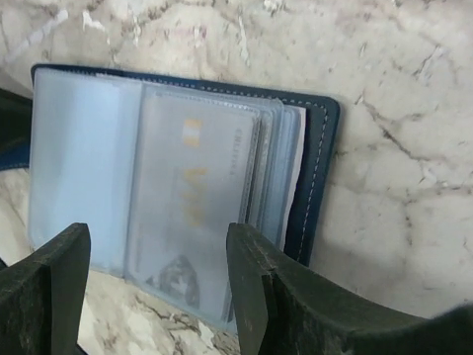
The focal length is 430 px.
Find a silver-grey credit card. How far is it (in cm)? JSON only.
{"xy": [197, 134], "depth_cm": 17.2}
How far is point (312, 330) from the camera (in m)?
0.064
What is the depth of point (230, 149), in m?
0.165
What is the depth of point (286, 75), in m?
0.160
